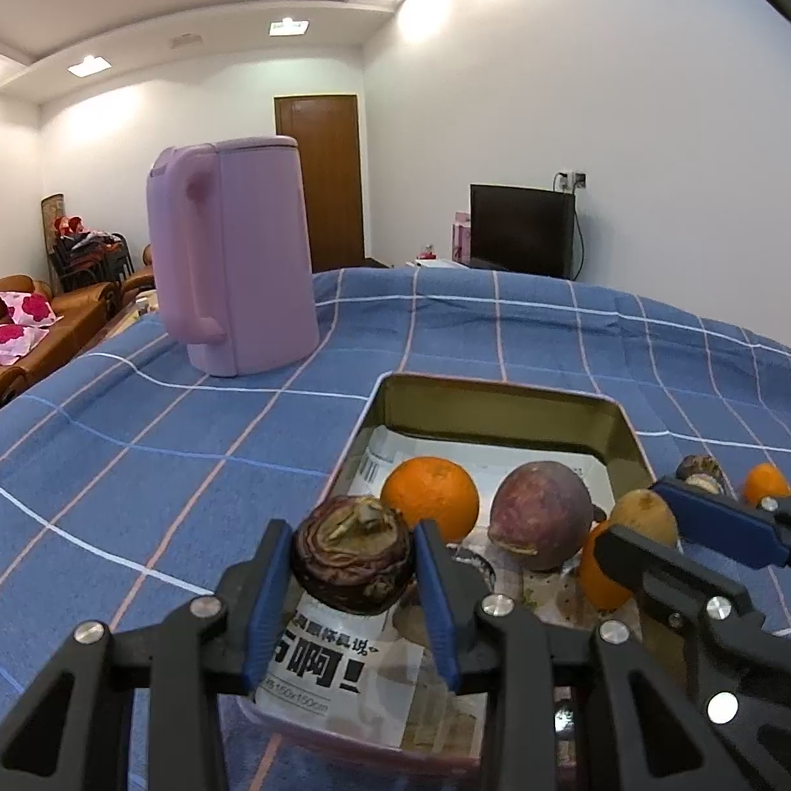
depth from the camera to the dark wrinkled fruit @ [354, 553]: 106 mm
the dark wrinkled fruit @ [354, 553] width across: 35 mm
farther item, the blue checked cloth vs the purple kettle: the purple kettle
